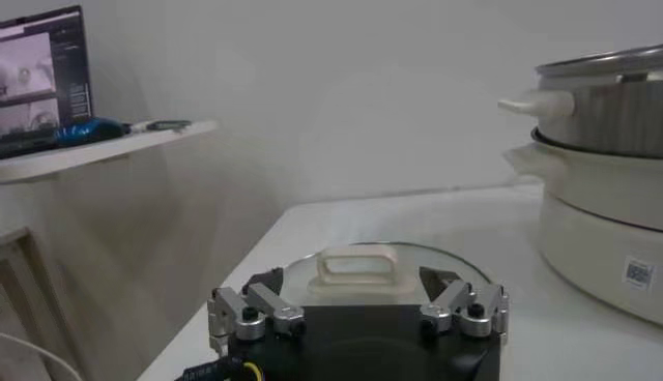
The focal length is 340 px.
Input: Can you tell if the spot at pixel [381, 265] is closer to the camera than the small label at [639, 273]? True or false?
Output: false
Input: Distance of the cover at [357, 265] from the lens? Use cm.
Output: 38.7 centimeters
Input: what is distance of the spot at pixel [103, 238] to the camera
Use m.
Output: 0.899 meters
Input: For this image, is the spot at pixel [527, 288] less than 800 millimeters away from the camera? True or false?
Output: true
